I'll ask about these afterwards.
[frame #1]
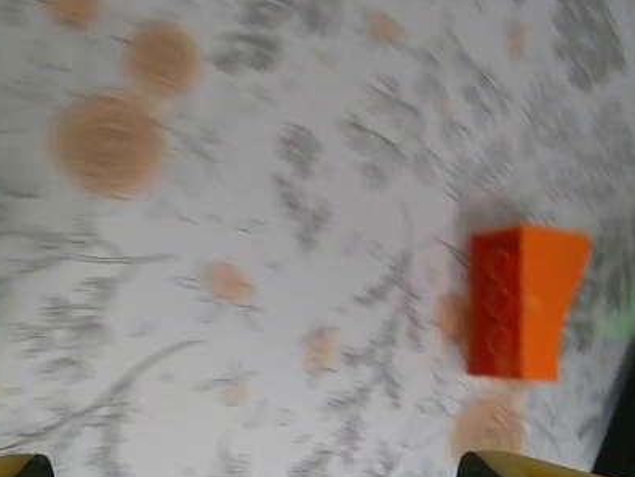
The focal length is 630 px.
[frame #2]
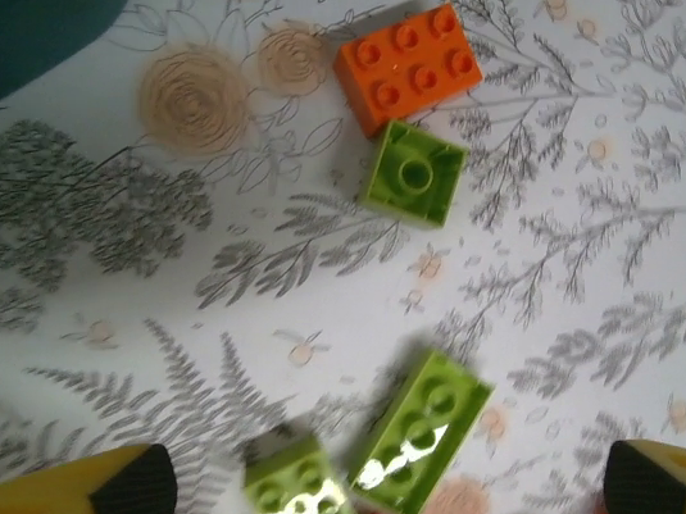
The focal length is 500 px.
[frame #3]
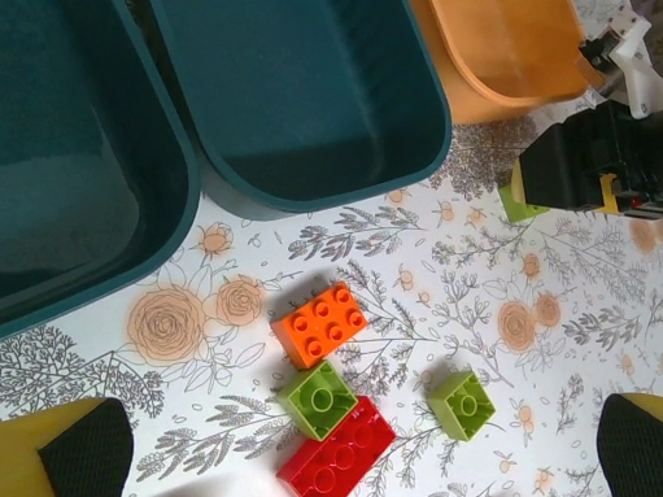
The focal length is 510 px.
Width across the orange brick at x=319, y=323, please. About 32 mm
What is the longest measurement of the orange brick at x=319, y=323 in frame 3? About 50 mm
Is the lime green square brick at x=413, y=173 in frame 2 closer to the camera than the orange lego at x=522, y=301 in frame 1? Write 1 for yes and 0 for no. 1
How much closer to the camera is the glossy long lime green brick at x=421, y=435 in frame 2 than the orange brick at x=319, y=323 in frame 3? 91 mm
